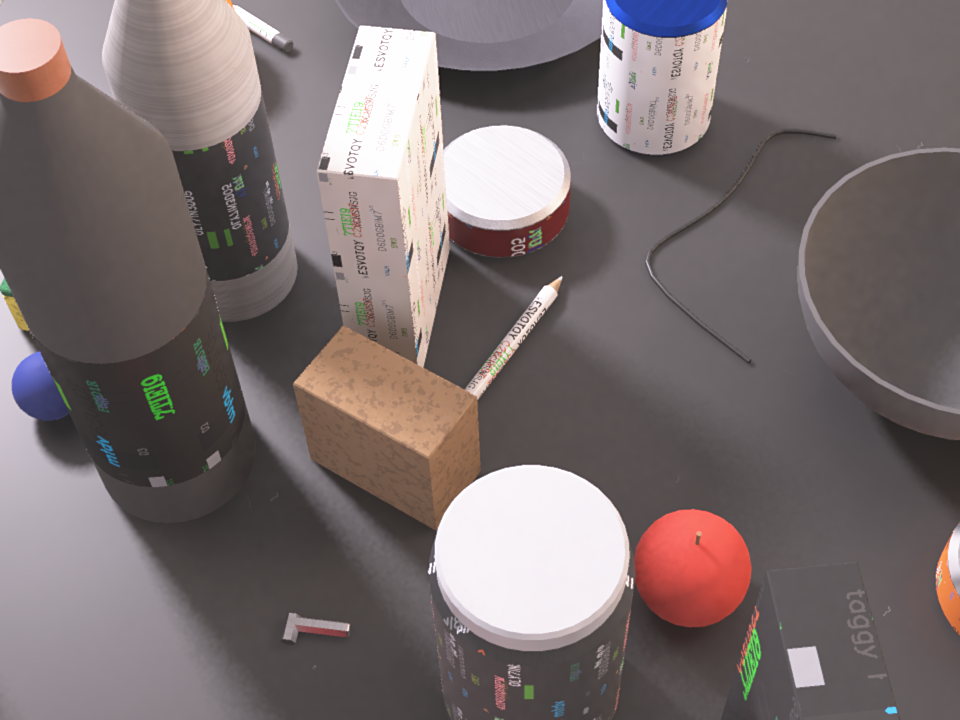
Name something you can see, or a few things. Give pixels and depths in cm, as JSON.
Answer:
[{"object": "box", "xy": [388, 190], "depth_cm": 70.8}]

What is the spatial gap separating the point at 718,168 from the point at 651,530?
0.965 feet

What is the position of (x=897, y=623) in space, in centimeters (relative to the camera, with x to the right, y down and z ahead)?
(21.6, 13.7, 75.6)

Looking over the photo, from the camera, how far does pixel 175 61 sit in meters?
0.713

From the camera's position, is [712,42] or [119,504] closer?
[119,504]

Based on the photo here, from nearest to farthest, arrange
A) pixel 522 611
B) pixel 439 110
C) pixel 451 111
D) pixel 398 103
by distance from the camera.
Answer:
1. pixel 522 611
2. pixel 398 103
3. pixel 439 110
4. pixel 451 111

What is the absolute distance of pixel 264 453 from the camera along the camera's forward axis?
824 millimetres

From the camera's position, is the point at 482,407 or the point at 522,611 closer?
the point at 522,611

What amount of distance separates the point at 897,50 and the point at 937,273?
199 mm

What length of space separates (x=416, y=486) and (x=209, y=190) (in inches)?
7.61

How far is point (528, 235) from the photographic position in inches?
34.69

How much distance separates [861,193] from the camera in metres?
0.845

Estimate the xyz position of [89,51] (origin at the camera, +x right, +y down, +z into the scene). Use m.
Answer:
(-0.271, -0.214, 1.012)

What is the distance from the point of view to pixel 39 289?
0.630 meters

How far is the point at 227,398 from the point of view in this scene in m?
0.754

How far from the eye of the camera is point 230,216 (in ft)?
2.629

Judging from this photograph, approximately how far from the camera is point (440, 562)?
0.612m

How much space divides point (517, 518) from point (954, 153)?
0.384m
